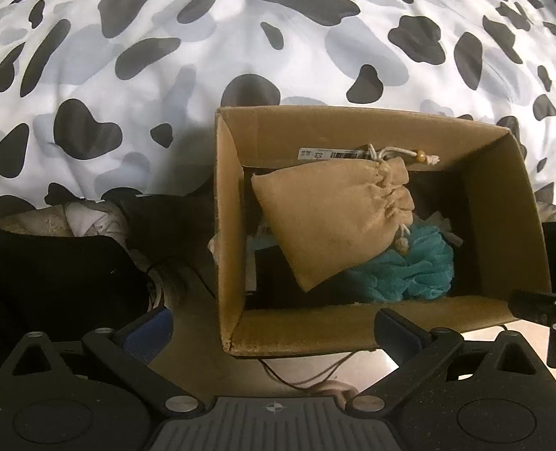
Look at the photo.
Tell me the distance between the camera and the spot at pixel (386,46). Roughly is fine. 253 millimetres
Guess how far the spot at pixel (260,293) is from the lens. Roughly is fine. 257 millimetres
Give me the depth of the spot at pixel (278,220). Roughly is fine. 223 millimetres
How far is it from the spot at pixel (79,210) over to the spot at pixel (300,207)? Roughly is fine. 402 millimetres
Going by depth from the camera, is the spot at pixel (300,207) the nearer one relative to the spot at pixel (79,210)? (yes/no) yes
